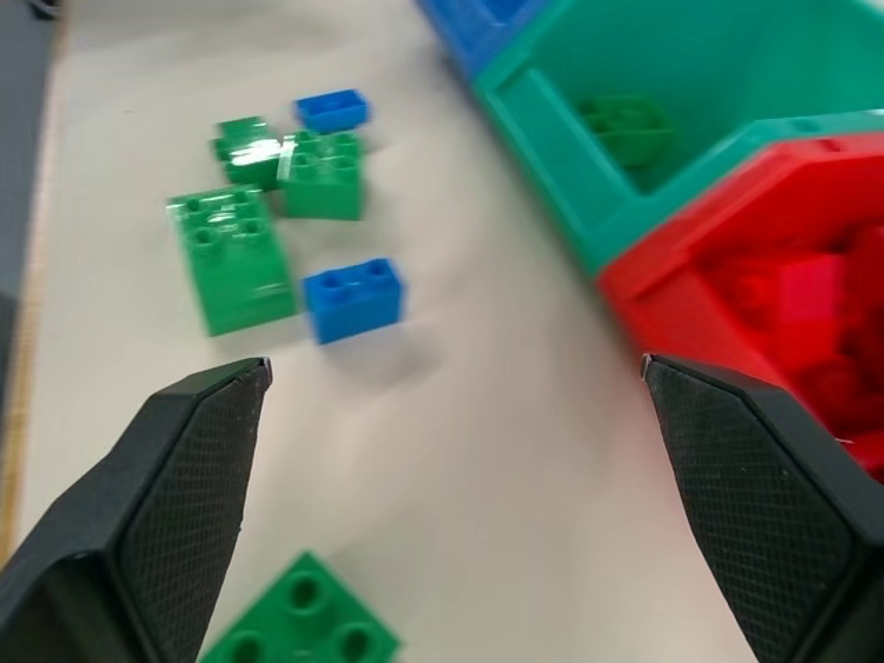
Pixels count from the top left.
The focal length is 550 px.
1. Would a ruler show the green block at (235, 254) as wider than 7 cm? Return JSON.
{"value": false}
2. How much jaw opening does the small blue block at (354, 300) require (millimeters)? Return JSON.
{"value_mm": 33}
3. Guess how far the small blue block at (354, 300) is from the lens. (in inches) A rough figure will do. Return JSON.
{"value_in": 7}
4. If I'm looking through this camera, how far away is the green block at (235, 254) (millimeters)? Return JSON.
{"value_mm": 190}
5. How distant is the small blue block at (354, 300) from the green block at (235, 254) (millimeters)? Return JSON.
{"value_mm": 45}
